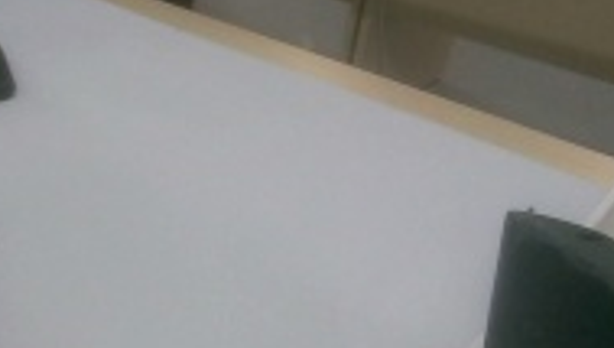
measured depth of point column 557, row 281:
9.3 cm.
depth to point column 579, row 164:
50.6 cm.
point column 219, row 40 depth:
62.6 cm.
point column 128, row 209 camera distance:
34.2 cm.
